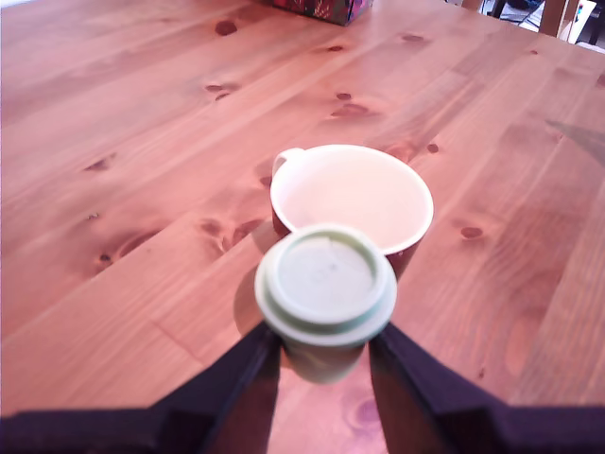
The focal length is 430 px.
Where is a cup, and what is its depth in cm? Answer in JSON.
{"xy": [388, 203], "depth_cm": 24.5}
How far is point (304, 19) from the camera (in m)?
0.553
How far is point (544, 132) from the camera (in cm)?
41.2
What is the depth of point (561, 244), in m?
0.313
